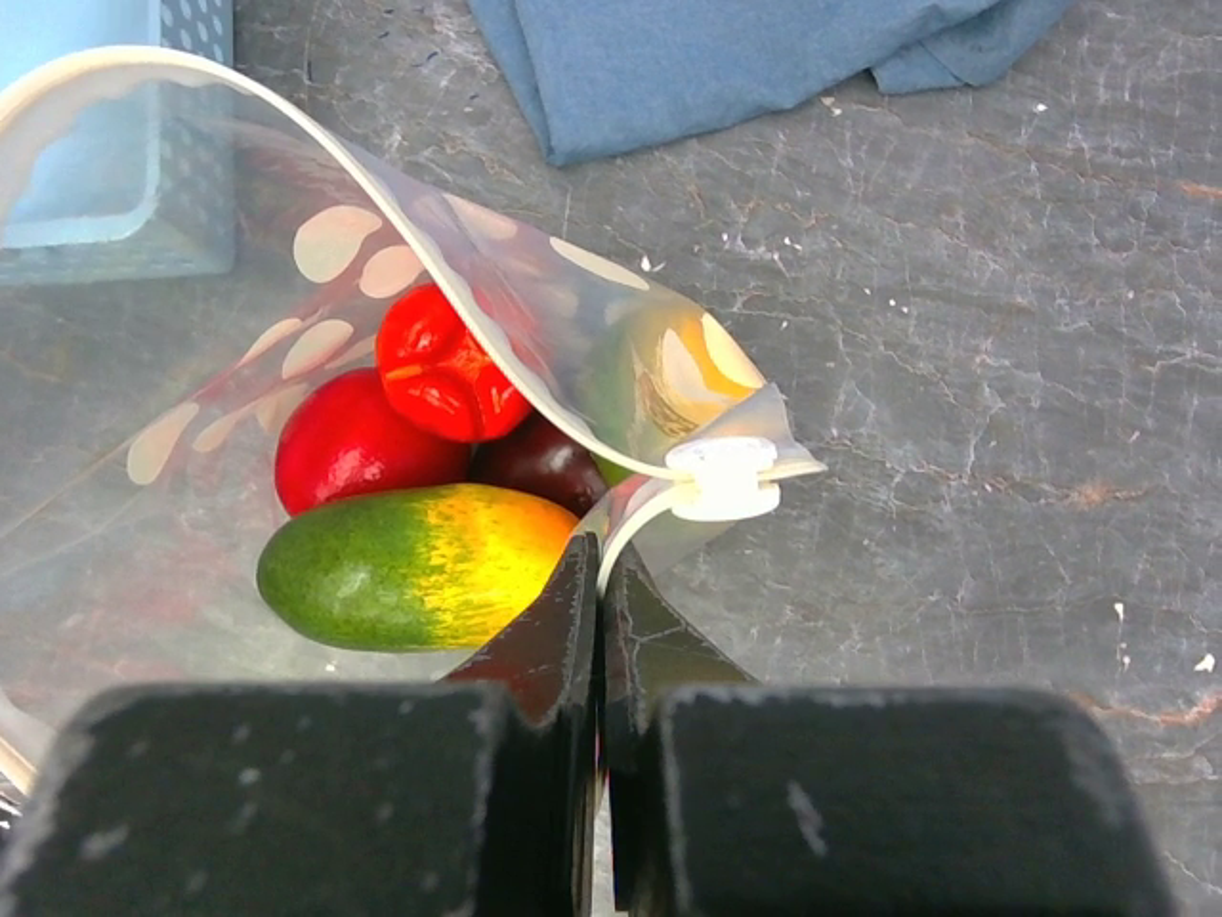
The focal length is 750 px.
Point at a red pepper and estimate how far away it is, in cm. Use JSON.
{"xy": [443, 383], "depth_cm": 26.4}
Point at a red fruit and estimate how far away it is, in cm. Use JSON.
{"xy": [346, 444], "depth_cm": 28.2}
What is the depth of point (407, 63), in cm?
38.1
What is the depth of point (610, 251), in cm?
37.2
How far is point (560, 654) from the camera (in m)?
0.088
